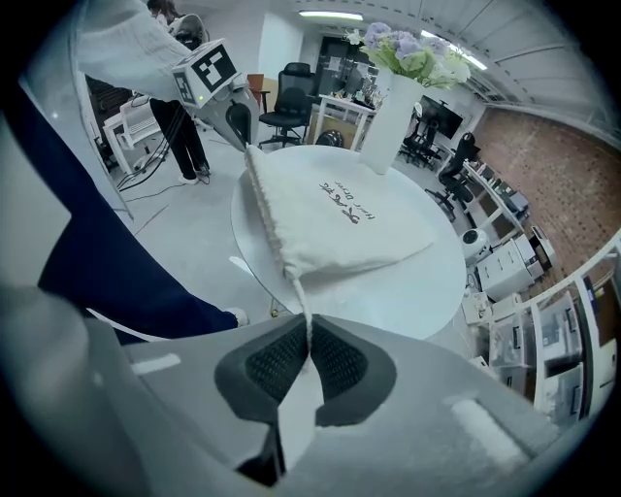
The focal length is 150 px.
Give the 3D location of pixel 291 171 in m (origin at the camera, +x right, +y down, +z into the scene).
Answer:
(-0.035, -0.136, 0.259)

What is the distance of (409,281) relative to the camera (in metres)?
0.174

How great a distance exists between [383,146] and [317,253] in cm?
33.1

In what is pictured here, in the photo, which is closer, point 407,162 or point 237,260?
point 237,260

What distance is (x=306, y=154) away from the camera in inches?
12.60

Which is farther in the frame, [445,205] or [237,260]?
[445,205]

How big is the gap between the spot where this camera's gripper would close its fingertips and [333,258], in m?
0.069

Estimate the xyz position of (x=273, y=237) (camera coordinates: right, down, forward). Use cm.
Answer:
(-3.9, -0.7, 15.3)

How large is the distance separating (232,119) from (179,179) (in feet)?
5.039

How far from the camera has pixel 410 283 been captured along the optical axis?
17.2 cm

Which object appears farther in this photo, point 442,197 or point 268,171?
point 442,197

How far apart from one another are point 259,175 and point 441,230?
1.236ft

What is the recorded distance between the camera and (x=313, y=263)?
0.146 metres

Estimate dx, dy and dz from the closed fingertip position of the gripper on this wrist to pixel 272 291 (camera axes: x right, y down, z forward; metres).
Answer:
(-0.030, -0.006, 0.031)

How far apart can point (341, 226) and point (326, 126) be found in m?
1.929

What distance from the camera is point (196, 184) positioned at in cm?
111.7

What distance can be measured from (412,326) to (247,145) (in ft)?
1.270

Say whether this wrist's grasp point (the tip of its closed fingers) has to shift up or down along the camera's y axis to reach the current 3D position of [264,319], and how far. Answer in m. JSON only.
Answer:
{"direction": "down", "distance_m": 0.328}

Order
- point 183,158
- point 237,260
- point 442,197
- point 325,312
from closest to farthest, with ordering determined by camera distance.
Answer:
point 325,312
point 237,260
point 183,158
point 442,197

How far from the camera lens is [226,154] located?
1484 millimetres

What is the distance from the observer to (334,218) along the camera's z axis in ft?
0.661

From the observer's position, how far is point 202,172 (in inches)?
48.45

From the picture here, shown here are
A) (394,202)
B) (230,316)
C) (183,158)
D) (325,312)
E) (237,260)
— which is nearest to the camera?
(325,312)

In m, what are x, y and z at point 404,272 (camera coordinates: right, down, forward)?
(0.129, 0.039, 0.180)

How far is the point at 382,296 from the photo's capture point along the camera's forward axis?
15.7 cm

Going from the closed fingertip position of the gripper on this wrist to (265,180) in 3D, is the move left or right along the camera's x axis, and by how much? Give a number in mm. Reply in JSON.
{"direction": "left", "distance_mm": 58}

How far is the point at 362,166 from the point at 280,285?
34.8 cm
